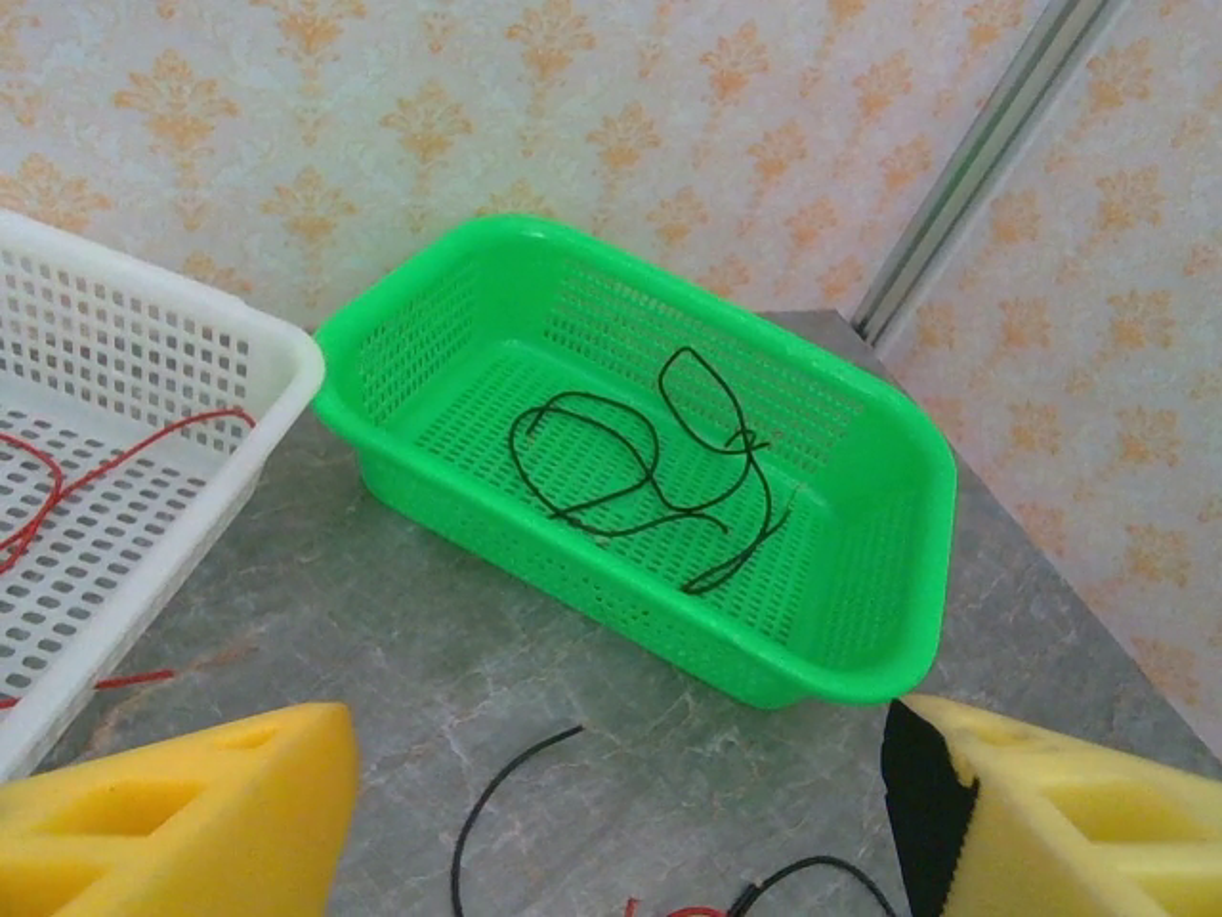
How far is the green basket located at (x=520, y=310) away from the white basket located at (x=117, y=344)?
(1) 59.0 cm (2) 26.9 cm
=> 2
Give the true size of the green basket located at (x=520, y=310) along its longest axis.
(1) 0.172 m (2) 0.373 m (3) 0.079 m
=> 2
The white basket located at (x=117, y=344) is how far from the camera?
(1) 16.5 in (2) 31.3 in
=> 1
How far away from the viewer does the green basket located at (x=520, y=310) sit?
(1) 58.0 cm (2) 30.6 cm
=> 1
